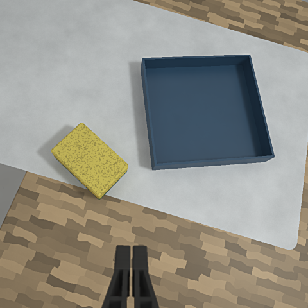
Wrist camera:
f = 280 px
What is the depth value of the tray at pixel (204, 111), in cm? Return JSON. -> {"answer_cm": 43.3}
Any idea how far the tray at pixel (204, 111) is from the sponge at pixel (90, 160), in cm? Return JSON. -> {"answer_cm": 18.8}
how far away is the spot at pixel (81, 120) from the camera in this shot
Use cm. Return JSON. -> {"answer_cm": 40.4}
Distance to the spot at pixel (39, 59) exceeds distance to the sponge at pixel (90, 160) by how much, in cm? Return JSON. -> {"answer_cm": 6.6}
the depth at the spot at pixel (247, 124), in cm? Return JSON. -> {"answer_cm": 43.8}
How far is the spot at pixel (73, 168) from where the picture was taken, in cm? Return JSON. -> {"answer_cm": 35.0}
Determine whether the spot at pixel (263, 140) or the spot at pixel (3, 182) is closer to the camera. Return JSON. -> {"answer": "spot at pixel (263, 140)"}
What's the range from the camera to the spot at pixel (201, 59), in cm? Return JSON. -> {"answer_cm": 43.8}
